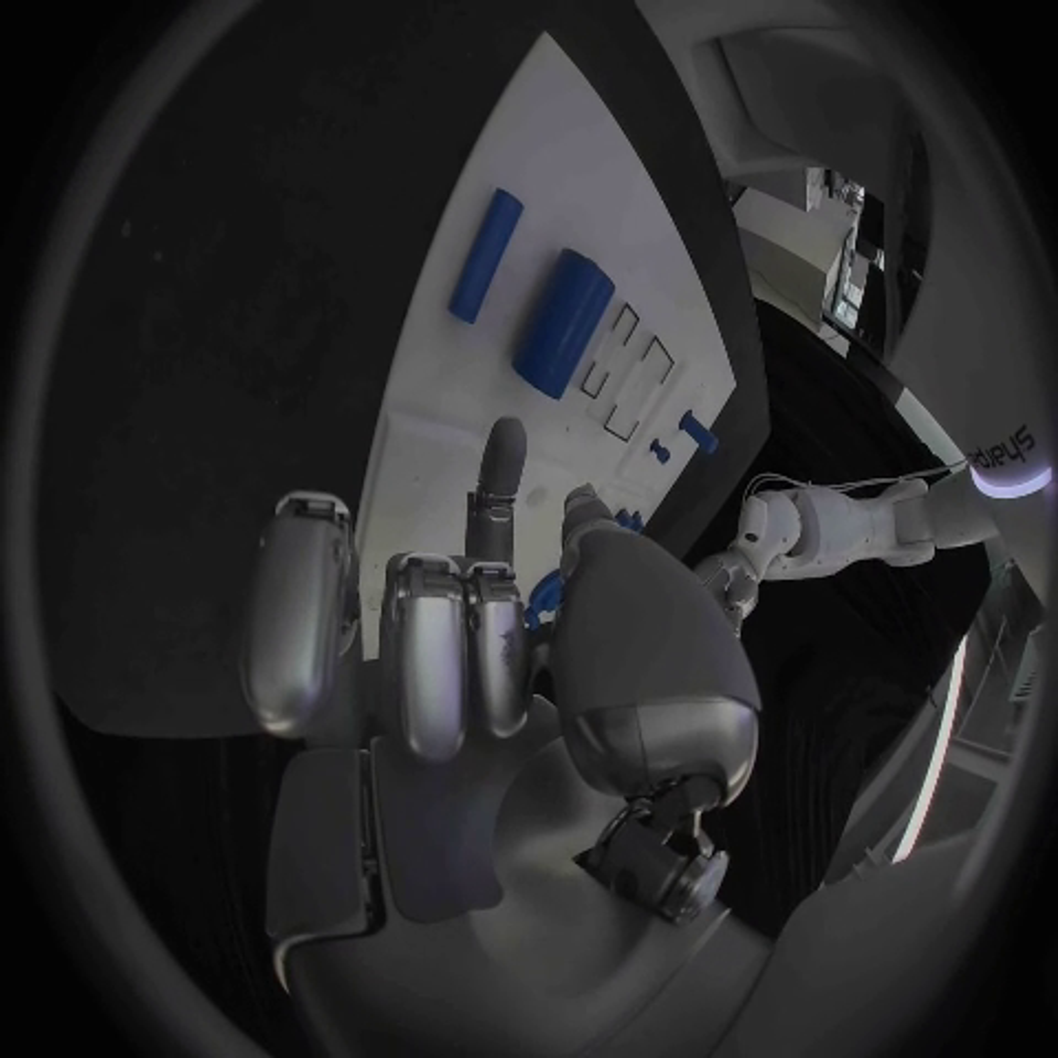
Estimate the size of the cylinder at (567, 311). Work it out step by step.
Actual size ≈ 5.8 cm
Endpoints: (532, 382), (592, 262)
Size in the image = sqrt((592 - 532)^2 + (382 - 262)^2) = 134 px
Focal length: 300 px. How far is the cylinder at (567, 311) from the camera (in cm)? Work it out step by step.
Depth = focal length * actual size / size in the image = 300 * 5.8 / 134 = 13.0 cm
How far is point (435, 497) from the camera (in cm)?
17.8
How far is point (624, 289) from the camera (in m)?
0.167
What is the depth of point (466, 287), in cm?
11.5
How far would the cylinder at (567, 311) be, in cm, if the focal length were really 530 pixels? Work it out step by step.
Depth = focal length * actual size / size in the image = 530 * 5.8 / 134 = 22.9 cm
